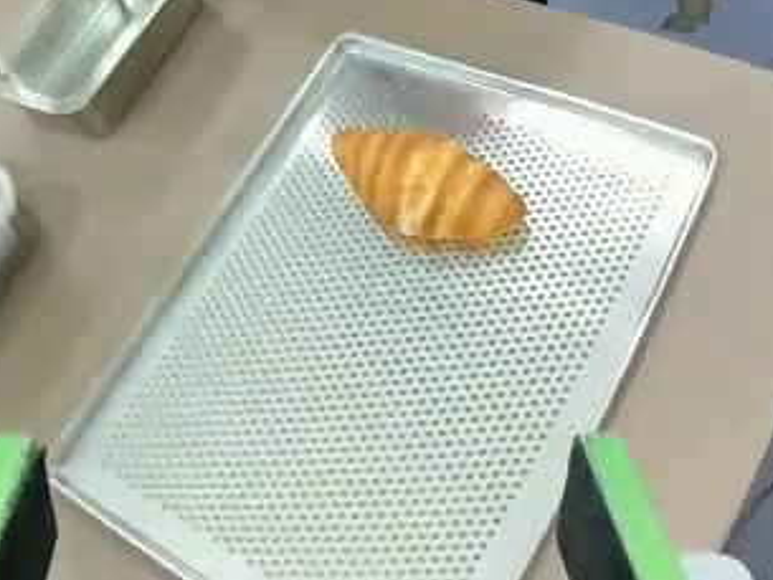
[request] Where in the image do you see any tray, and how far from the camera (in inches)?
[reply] x=356, y=429, 22.0 inches
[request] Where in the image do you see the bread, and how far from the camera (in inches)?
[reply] x=424, y=186, 23.1 inches
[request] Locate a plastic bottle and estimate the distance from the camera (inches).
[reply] Not in the image
